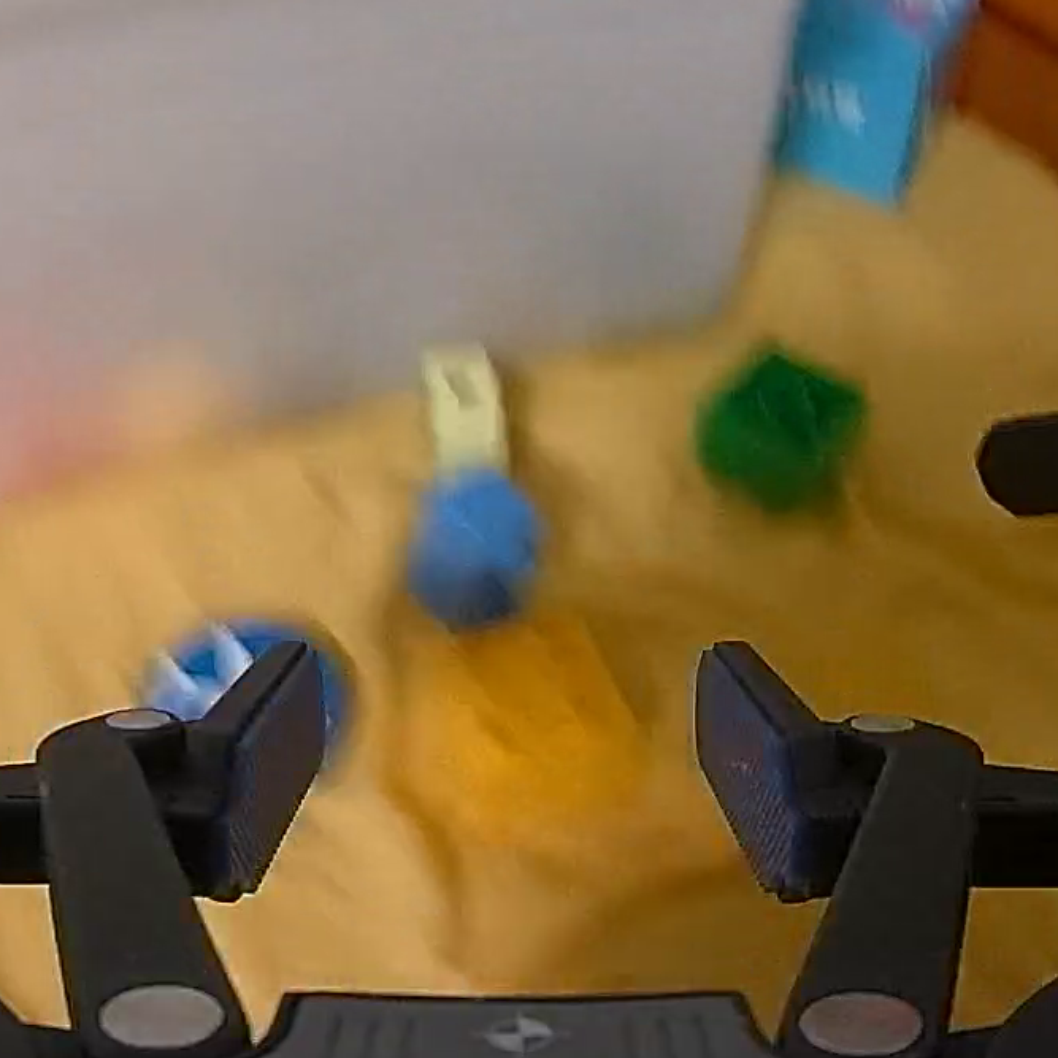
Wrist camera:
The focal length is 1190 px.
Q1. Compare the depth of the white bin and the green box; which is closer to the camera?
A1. The white bin

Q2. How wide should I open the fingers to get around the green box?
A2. 36 millimeters

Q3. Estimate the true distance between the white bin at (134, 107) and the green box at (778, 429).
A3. 161 millimeters

